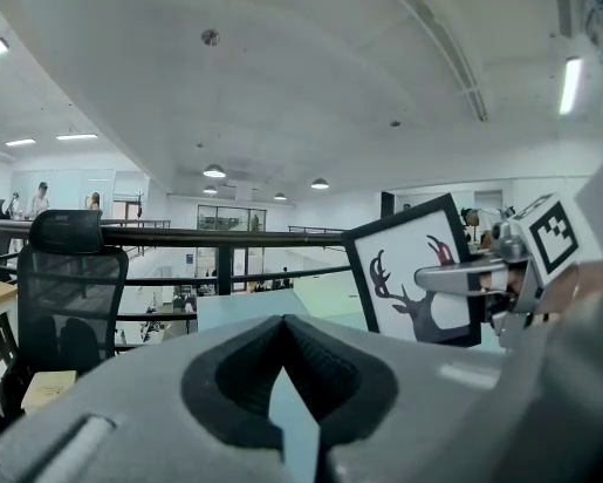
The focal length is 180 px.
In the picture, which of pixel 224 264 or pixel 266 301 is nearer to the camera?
pixel 266 301

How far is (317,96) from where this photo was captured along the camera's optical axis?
2.72 m

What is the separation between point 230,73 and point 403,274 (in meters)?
3.53

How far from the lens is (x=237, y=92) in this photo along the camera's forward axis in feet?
8.03

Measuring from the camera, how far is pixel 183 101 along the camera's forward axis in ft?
7.68

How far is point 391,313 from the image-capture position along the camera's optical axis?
0.758 feet

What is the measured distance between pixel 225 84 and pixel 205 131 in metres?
1.48

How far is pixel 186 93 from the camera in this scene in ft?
7.16

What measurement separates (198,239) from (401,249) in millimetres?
725

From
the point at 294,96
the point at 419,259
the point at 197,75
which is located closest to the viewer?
the point at 419,259

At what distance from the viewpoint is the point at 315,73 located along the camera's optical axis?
2.18 m

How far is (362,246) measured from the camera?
0.24 m

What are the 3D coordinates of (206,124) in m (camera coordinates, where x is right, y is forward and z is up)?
(-2.085, 3.142, 2.615)

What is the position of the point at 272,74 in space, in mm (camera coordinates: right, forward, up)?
(-416, 2169, 2731)

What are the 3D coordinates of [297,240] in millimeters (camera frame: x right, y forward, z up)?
(-18, 934, 3)

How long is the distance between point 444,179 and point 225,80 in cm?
535.4

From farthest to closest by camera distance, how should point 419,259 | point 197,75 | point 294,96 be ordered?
point 294,96
point 197,75
point 419,259

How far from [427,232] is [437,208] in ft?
0.11

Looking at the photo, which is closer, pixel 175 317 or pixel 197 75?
pixel 175 317

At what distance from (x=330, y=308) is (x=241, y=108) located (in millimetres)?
3935

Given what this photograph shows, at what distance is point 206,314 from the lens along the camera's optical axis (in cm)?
48.8

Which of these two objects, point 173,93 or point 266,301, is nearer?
point 266,301

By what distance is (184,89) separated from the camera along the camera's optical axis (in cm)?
208.7
